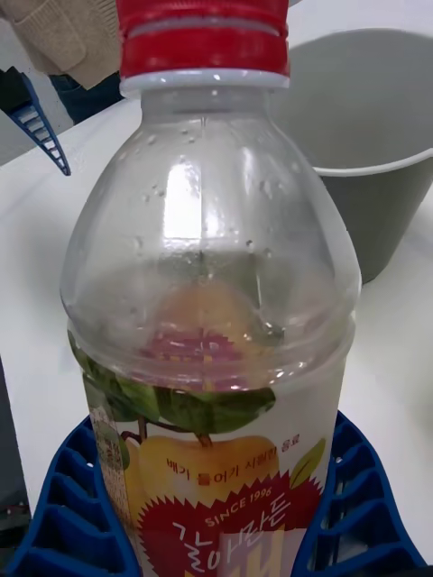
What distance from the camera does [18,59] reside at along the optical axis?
1.222 m

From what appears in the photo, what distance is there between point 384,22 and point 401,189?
661 mm

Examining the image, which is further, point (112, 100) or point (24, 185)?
point (112, 100)

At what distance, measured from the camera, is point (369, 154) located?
17.50 inches

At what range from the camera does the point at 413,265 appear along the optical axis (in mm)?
460

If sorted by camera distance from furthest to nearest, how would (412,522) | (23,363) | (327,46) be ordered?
1. (23,363)
2. (327,46)
3. (412,522)

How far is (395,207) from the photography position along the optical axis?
1.013 ft

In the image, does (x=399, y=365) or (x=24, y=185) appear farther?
(x=24, y=185)

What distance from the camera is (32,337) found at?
1.737 feet

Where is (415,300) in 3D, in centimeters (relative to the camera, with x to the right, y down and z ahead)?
(25.2, 1.2, 43.7)

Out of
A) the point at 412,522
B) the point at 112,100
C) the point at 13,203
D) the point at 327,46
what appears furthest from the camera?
the point at 112,100

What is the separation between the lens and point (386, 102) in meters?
0.384

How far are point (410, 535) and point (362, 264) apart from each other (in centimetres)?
26.7

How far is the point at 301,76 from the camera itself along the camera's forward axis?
1.256ft

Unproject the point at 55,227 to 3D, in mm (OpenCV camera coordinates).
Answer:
(-286, -116, 642)

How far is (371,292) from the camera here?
1.492 ft

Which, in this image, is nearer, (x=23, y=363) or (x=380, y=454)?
(x=380, y=454)

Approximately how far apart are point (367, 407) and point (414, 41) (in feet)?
1.209

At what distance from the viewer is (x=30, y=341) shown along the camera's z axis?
528mm

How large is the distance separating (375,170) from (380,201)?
0.042 metres

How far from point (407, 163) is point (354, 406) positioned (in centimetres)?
26.1

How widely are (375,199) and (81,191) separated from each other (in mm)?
561

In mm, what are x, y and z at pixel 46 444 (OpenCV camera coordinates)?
(-209, 193, 442)
